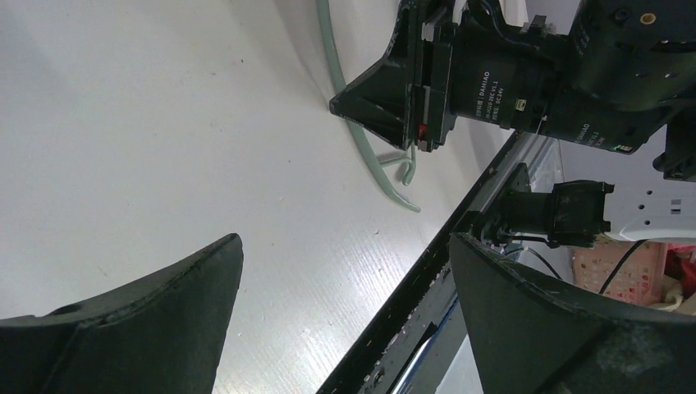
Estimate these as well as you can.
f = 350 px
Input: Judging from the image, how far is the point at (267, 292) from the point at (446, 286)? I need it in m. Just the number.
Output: 0.259
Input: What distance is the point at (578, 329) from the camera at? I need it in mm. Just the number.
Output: 66
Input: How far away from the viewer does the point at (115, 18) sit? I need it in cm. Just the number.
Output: 19.0
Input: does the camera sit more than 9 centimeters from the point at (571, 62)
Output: yes
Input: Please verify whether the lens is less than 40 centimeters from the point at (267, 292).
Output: yes
